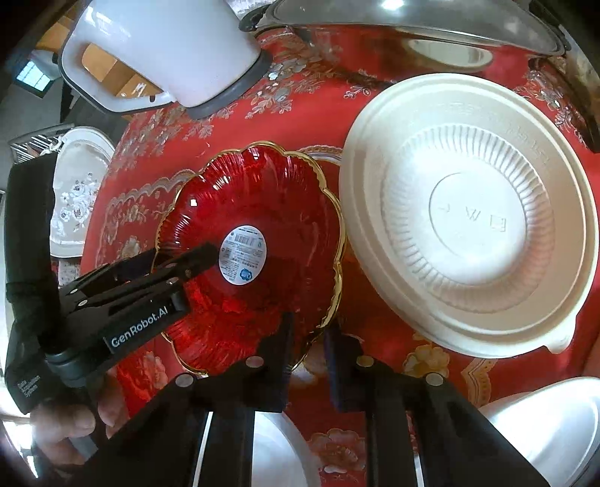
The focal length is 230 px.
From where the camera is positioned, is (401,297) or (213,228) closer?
(401,297)

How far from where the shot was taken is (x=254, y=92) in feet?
0.677

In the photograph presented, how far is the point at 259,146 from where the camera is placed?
14.1cm

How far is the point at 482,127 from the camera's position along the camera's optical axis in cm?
9.6

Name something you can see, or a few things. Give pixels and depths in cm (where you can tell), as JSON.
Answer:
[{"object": "glass lid", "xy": [412, 22]}, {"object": "cream disposable plate", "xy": [468, 224], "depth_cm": 11.2}, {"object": "red glass bowl", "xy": [262, 195]}, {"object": "white electric kettle", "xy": [168, 49]}]

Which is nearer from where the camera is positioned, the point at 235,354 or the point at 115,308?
the point at 115,308

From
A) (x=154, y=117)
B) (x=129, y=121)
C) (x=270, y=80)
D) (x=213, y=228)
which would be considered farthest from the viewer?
(x=129, y=121)

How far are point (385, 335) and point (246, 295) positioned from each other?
0.095 meters

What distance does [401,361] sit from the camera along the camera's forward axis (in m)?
0.114

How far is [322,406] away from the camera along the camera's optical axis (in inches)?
4.91

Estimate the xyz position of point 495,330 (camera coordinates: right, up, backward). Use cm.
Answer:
(7.6, -2.9, -6.6)

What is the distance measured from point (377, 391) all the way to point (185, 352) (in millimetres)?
128

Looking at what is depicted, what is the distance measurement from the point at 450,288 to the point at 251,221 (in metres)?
0.139

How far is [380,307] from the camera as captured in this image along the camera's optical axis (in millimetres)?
125

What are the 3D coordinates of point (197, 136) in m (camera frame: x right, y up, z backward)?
(-0.131, 0.147, -0.228)

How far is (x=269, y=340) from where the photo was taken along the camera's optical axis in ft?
0.309

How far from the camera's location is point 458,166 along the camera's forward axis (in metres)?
0.116
